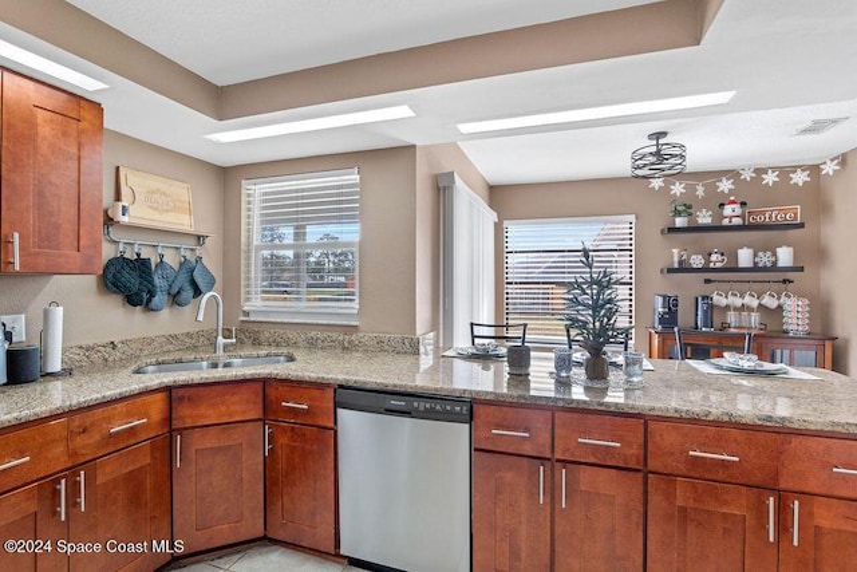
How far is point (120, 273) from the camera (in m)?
2.56
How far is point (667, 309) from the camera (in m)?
4.48
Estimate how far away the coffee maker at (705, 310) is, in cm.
441.0
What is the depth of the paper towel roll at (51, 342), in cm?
211.5
